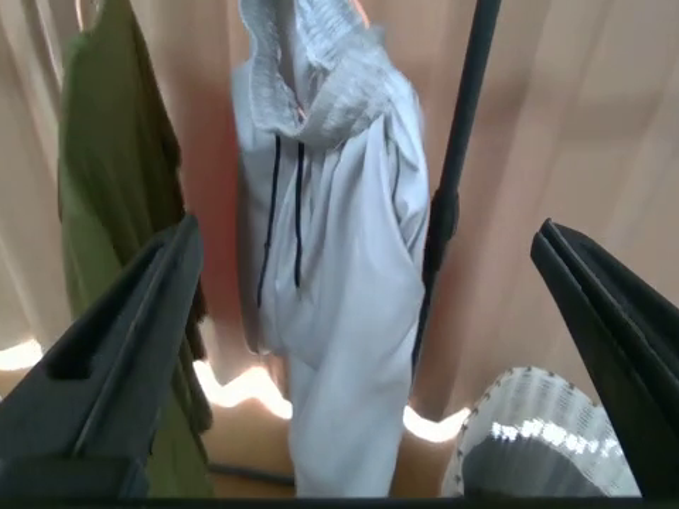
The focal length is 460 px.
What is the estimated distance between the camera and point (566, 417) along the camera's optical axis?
0.813 metres

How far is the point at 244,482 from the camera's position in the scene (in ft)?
3.353

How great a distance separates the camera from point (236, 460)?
3.407 feet

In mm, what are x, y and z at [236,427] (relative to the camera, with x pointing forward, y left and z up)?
(1093, 246, -416)

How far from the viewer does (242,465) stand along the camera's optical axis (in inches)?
40.59

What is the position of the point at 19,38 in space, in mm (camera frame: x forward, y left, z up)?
(691, 492, 331)

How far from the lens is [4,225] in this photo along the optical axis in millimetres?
928

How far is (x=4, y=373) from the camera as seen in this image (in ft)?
3.740

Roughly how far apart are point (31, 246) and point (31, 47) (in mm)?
425

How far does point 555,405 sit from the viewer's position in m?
0.826

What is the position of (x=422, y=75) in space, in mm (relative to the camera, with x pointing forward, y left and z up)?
(728, -131, 284)

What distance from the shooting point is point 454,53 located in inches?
27.53

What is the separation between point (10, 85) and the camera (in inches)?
28.64
